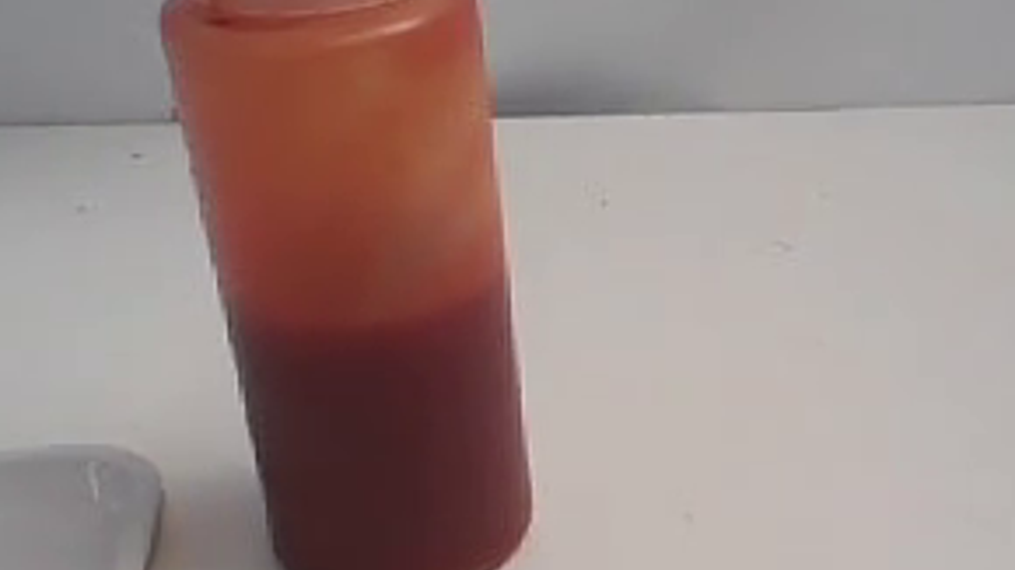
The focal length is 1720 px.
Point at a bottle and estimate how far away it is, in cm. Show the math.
Position in the image: (327, 57)
Edge pixels: (200, 197), (491, 135)
Apparent size = sqrt((491 - 200)**2 + (197 - 135)**2) = 298 px
Real size ~ 7.1 cm
Depth = focal length * real size / apparent size = 1720 * 7.1 / 298 = 41.0 cm
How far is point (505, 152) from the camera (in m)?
0.762
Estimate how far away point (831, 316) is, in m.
0.609
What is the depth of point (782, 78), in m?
0.793
